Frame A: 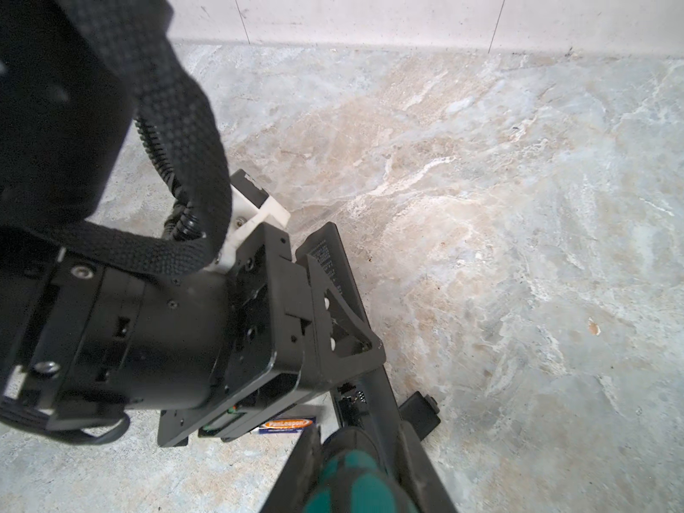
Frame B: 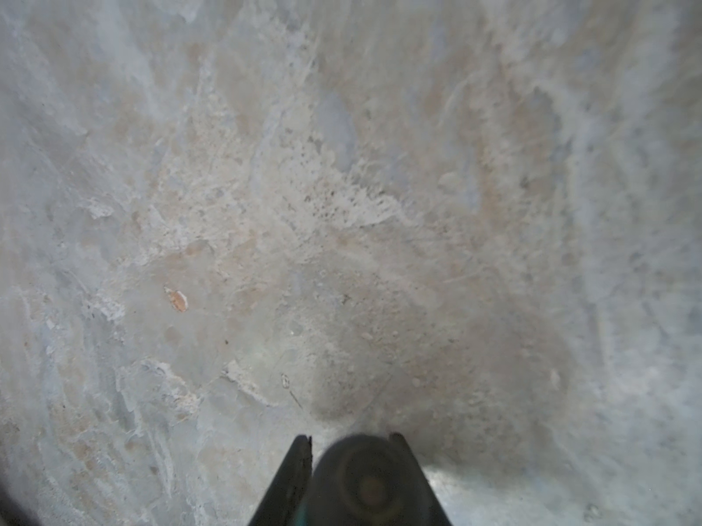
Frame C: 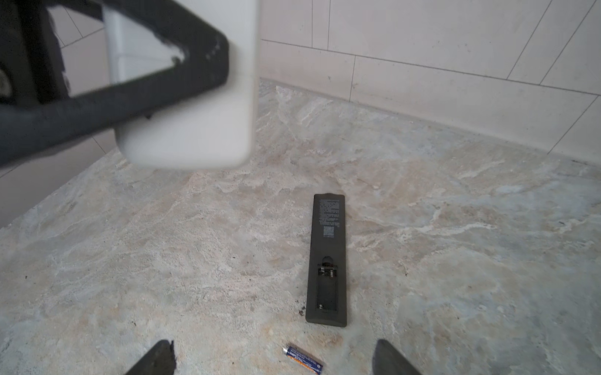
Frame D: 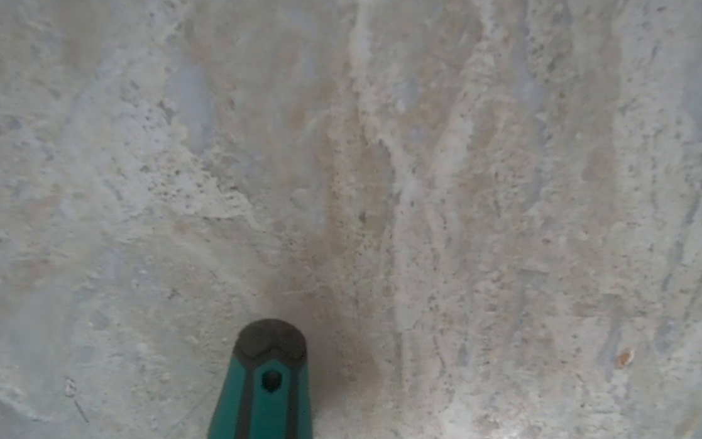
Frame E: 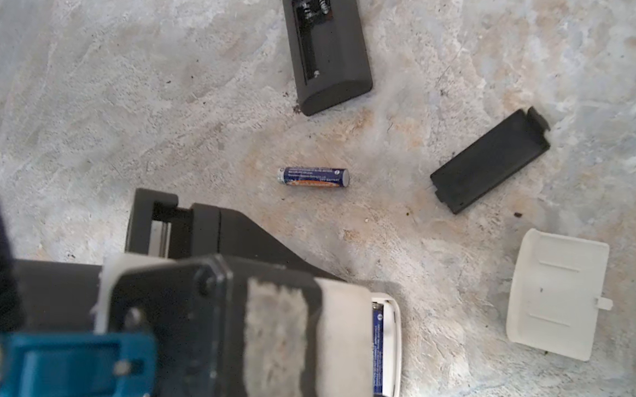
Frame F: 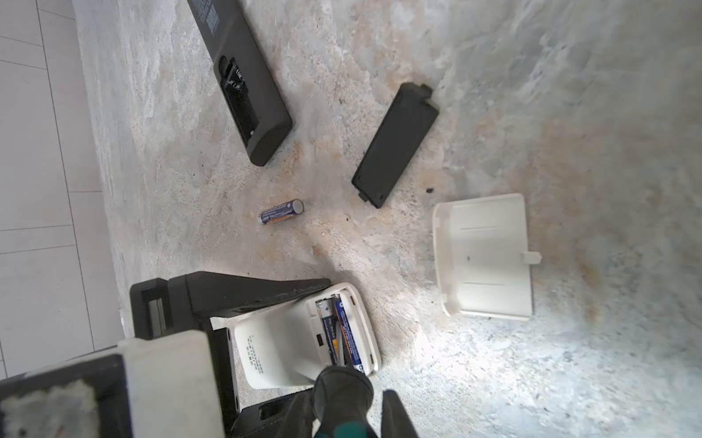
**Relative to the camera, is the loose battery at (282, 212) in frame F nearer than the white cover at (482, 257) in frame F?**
Nope.

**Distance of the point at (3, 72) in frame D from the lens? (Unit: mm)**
120

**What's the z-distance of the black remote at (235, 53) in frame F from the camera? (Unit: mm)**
210

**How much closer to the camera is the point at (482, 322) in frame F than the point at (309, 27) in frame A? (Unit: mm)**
278

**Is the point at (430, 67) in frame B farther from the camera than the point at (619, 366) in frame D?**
Nope.

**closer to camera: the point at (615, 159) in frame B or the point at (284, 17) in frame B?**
point at (615, 159) in frame B

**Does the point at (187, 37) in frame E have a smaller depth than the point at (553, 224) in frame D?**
Nope.

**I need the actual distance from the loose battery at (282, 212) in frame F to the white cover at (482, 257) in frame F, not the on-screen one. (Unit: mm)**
130

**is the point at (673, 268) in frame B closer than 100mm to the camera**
Yep.

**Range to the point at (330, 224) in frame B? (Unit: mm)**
93

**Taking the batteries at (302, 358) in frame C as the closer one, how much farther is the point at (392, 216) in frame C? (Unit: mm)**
122

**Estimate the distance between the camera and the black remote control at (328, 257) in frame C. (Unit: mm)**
306

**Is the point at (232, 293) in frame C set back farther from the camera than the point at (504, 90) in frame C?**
Nope.

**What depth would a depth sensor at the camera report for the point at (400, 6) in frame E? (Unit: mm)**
221

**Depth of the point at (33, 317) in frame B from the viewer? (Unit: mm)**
153

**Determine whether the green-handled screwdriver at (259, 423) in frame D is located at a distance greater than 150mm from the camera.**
Nope.

